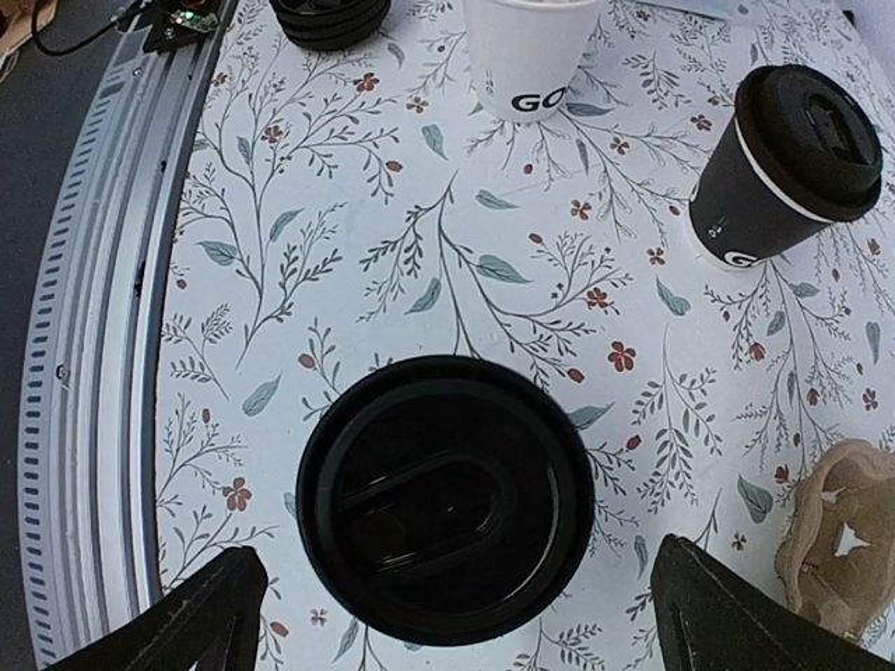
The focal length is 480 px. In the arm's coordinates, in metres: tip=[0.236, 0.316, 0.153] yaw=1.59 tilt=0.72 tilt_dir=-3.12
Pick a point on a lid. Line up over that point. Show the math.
Lid: at (445, 492)
Spot straight below the gripper: (456, 546)
Error right in the image ~ -0.003 m
Error up in the image ~ 0.016 m
Image right, in the arm's axes = (cos(yaw), sin(yaw)) = (cos(1.59), sin(1.59)) = (-0.019, 1.000)
Image up, in the arm's axes = (-sin(yaw), cos(yaw)) = (-1.000, -0.019)
Move = error right * image right + error up * image up = -0.003 * (-0.019, 1.000) + 0.016 * (-1.000, -0.019) = (-0.016, -0.003) m
Target = tip + move = (0.236, 0.316) + (-0.016, -0.003) = (0.220, 0.313) m
Length of the move = sqrt((-0.016)**2 + (-0.003)**2) = 0.016 m
Already lined up (within 0.02 m)? 0.016 < 0.02, so yes
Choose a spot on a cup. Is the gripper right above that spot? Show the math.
Cup: at (526, 42)
Spot straight below the gripper: (456, 546)
Error right in the image ~ 0.043 m
Error up in the image ~ 0.232 m
Image right, in the arm's axes = (cos(yaw), sin(yaw)) = (cos(1.59), sin(1.59)) = (-0.019, 1.000)
Image up, in the arm's axes = (-sin(yaw), cos(yaw)) = (-1.000, -0.019)
Move = error right * image right + error up * image up = 0.043 * (-0.019, 1.000) + 0.232 * (-1.000, -0.019) = (-0.233, 0.039) m
Target = tip + move = (0.236, 0.316) + (-0.233, 0.039) = (0.003, 0.355) m
Length of the move = sqrt((-0.233)**2 + 0.039**2) = 0.236 m
Lined up (within 0.02 m)? 0.236 >= 0.02, so no
